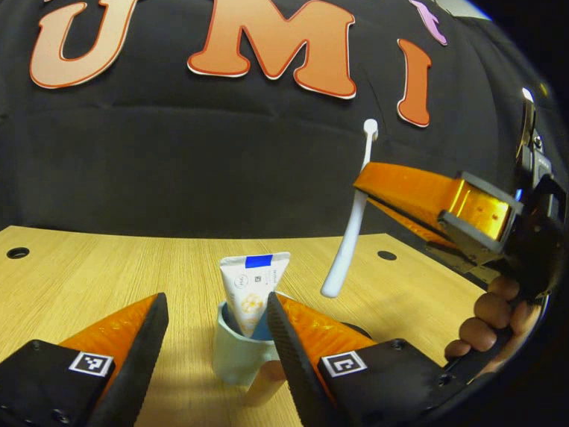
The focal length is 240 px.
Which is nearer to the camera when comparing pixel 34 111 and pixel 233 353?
pixel 233 353

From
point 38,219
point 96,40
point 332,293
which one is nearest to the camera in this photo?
point 332,293

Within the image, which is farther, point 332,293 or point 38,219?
point 38,219

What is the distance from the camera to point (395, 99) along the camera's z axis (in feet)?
1.676

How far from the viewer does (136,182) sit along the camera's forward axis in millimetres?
402

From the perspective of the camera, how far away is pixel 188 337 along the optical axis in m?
0.228

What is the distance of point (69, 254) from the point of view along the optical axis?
12.23 inches

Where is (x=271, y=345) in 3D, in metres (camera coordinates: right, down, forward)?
(-0.003, 0.112, 0.155)

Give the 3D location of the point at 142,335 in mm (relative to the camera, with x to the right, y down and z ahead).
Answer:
(-62, 68, 84)

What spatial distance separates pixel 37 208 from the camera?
33.2cm

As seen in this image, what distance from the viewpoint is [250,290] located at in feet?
0.520

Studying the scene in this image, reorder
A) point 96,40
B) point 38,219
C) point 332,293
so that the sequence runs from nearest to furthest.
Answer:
point 332,293, point 96,40, point 38,219

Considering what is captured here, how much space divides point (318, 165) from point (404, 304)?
36.3 centimetres

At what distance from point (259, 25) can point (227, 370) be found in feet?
2.027

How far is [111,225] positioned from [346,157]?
561 mm

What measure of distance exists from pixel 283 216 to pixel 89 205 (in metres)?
0.438

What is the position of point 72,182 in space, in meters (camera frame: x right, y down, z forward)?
(-0.435, -0.073, 0.349)

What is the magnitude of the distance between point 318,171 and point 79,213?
1.805 ft

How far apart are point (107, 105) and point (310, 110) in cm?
41.0

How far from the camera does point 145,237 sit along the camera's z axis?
1.503 feet

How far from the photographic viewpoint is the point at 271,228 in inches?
21.63

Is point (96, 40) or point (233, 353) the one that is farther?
point (96, 40)

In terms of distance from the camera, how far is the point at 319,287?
392mm
